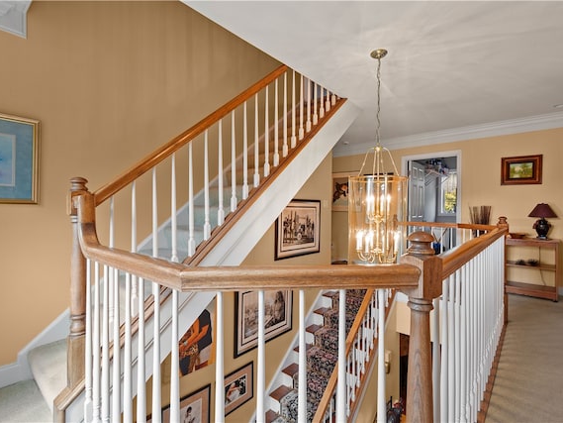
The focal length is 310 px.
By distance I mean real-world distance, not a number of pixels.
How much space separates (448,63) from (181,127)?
2.56 m

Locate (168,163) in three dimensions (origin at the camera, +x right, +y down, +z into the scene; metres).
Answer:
(-1.08, -0.46, 3.00)

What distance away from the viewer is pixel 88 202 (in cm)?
153

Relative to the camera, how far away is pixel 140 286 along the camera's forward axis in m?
0.98

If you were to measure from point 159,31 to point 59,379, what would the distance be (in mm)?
2938

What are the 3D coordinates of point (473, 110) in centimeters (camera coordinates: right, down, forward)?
(243, -127, 375)

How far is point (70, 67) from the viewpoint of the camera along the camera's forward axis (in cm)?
241

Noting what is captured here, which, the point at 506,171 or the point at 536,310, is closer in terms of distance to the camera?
the point at 536,310

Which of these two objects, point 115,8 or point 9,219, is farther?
point 115,8

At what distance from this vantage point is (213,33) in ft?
11.5

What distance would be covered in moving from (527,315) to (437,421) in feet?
9.58

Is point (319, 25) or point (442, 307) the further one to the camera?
point (319, 25)

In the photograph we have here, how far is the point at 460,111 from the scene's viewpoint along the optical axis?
3.80m

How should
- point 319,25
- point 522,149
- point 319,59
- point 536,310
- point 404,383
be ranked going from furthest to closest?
1. point 404,383
2. point 522,149
3. point 536,310
4. point 319,59
5. point 319,25

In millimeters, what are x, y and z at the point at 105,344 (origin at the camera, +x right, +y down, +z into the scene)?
(-644, 487, 1151)

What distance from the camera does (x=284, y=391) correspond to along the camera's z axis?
371 centimetres

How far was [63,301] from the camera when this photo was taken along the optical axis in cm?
237

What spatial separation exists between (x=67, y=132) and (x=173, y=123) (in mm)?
938

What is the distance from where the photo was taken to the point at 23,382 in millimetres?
2118

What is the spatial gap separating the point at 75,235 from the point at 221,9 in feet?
5.23

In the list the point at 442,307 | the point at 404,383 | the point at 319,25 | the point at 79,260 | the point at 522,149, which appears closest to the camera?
the point at 442,307

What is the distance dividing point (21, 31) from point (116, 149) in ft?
3.08

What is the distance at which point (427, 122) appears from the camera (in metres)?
4.31
